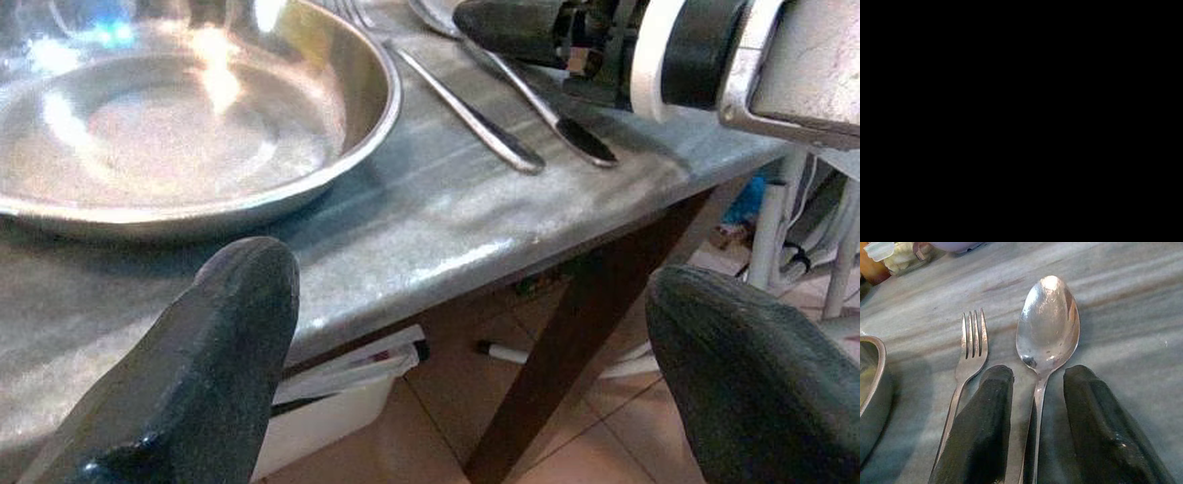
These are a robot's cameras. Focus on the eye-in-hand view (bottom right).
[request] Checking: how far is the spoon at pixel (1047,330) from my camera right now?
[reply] Roughly 12.9 centimetres from the viewpoint.
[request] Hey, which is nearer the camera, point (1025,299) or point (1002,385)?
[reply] Looks like point (1002,385).
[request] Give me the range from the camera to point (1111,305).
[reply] Close to 12.4 centimetres.
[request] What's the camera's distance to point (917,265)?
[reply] Its depth is about 34.1 centimetres.
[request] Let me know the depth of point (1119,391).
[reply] Somewhere near 9.0 centimetres.
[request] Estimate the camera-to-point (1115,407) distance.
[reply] The camera is 6.8 centimetres from point (1115,407).
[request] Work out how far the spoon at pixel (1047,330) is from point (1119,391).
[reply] I'd say 5.7 centimetres.
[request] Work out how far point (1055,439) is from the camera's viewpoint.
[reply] Approximately 8.8 centimetres.
